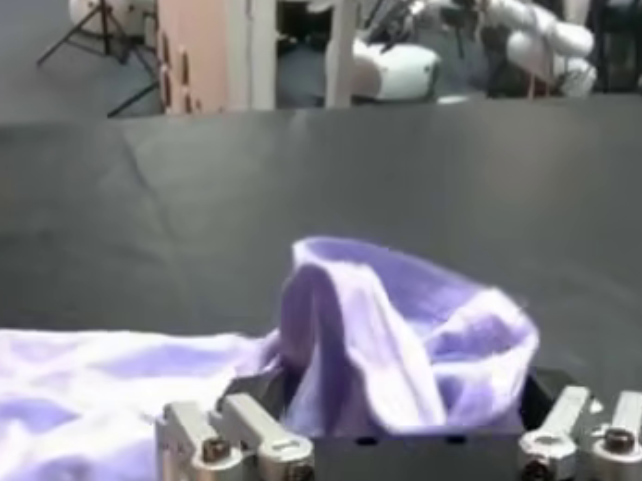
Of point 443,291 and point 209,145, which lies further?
point 209,145

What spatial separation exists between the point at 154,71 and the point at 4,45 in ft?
2.910

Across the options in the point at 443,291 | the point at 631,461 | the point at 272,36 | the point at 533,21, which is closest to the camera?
the point at 631,461

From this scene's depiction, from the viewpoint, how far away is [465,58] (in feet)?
11.609

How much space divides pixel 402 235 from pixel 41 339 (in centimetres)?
26.3

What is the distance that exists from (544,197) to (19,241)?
15.85 inches

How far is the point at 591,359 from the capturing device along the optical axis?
344 millimetres

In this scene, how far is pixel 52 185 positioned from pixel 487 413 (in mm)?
374

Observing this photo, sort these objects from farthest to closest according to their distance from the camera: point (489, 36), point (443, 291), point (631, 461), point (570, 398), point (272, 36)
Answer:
1. point (489, 36)
2. point (272, 36)
3. point (443, 291)
4. point (570, 398)
5. point (631, 461)

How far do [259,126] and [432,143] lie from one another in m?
0.167

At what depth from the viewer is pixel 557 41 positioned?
1740 millimetres

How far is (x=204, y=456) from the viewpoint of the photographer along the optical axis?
154 mm

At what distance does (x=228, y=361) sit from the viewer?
264 millimetres

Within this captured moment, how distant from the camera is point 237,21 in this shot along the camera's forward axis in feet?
4.068

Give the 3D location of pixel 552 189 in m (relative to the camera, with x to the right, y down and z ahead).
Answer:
(0.208, -0.046, 0.528)

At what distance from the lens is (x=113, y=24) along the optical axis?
3.125 m

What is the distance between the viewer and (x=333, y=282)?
0.240 metres

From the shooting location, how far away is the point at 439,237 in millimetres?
444

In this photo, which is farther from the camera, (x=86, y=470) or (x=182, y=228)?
(x=182, y=228)

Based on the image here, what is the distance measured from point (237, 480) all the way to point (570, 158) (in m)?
0.534

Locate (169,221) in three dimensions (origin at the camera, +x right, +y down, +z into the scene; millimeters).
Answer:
(-104, -14, 435)

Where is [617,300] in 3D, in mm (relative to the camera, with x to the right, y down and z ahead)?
(201, 41, 395)

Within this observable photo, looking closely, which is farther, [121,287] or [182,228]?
[182,228]
